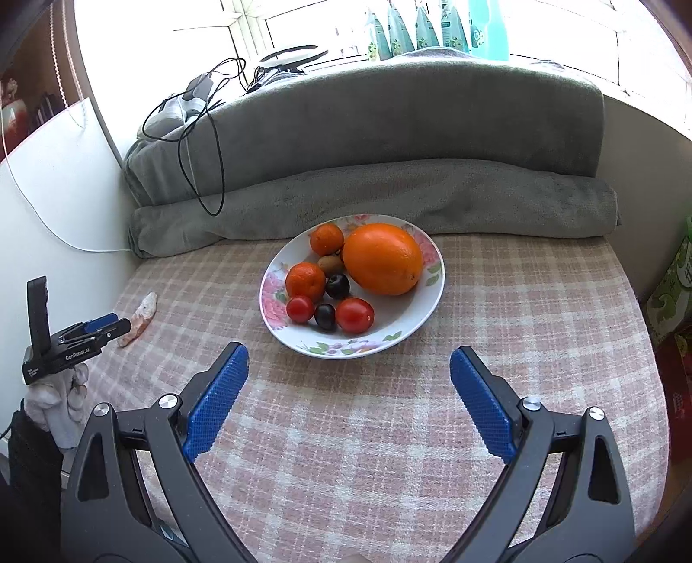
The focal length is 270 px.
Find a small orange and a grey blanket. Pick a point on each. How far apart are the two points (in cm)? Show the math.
Small orange: pixel (306, 280), depth ~ 24.7 cm
Grey blanket: pixel (402, 137), depth ~ 28.2 cm
Offset in the image plane ~ 19.6 cm
Depth offset = 28.2 - 24.7 = 3.5 cm
Total distance = sqrt(offset in the image plane**2 + depth offset**2) = sqrt(19.6**2 + 3.5**2) = 19.9 cm
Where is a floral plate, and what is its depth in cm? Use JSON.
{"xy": [400, 315], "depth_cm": 22.2}
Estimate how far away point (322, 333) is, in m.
0.233
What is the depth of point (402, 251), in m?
0.214
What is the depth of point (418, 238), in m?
0.264
